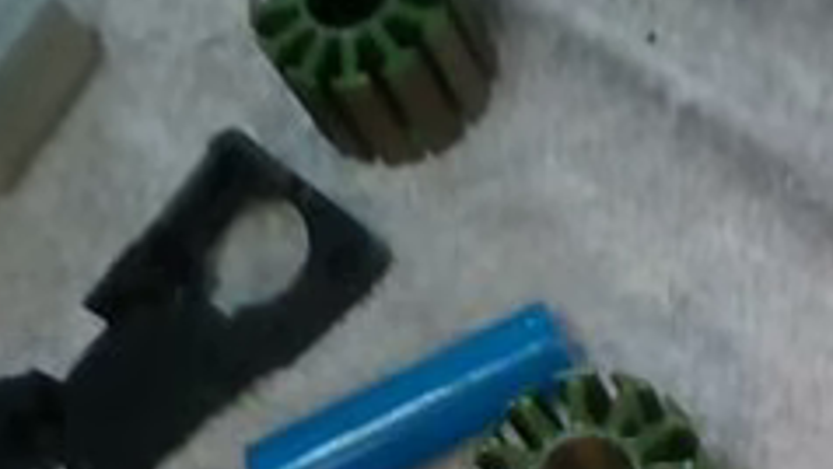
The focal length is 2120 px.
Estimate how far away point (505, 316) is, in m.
0.397
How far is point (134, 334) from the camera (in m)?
0.435
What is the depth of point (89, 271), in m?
0.448
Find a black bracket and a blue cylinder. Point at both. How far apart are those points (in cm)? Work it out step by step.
Black bracket: pixel (169, 362), depth ≈ 43.0 cm
Blue cylinder: pixel (442, 400), depth ≈ 38.9 cm
Offset in the image plane ≈ 5.0 cm
Depth offset = 43.0 − 38.9 = 4.1 cm
Straight-line distance = √(offset in the image plane² + depth offset²) = √(5.0² + 4.1²) = 6.5 cm
